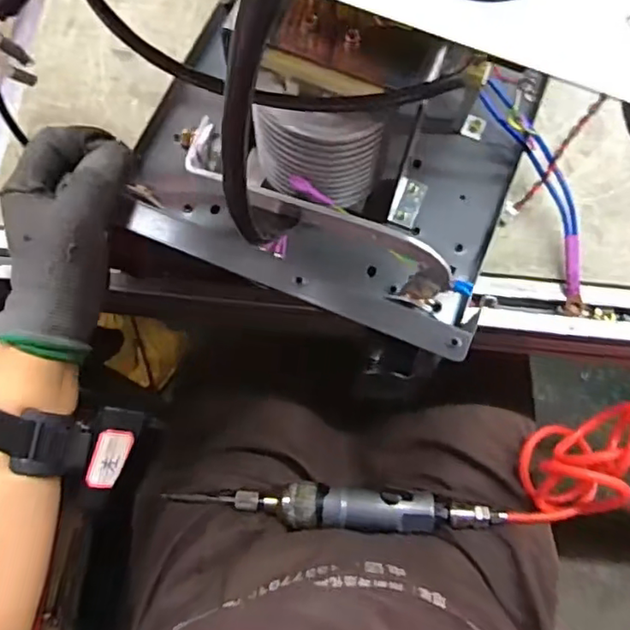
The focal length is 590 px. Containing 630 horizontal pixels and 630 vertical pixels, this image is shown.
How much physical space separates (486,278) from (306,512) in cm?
25.3

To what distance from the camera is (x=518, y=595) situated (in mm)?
487

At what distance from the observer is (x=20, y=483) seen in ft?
1.080

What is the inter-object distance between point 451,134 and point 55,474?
37.7cm

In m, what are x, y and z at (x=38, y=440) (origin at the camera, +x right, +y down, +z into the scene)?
(-0.157, 0.071, 0.332)

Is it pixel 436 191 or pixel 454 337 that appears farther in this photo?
pixel 436 191

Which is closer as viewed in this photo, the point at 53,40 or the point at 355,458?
the point at 53,40

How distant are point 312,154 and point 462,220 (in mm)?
150

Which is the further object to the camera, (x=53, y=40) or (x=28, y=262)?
(x=53, y=40)

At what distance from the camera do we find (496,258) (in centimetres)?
45.4

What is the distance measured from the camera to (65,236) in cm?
32.6

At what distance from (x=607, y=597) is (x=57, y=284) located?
1.072 m

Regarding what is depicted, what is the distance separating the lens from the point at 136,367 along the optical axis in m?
1.080

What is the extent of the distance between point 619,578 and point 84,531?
35.69 inches

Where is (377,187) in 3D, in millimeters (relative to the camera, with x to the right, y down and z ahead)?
(47, -95, 435)

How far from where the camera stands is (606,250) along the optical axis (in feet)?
1.512

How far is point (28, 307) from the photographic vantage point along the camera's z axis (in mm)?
338

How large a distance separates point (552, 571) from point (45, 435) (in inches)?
16.79

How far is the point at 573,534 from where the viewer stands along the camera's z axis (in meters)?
1.144

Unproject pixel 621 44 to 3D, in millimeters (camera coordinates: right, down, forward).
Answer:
(78, -69, 149)

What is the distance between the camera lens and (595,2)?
153mm

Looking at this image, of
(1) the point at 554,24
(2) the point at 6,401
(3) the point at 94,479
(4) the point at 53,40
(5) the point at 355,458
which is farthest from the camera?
(5) the point at 355,458

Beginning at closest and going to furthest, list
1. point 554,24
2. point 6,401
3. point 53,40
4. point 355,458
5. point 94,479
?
point 554,24
point 6,401
point 94,479
point 53,40
point 355,458
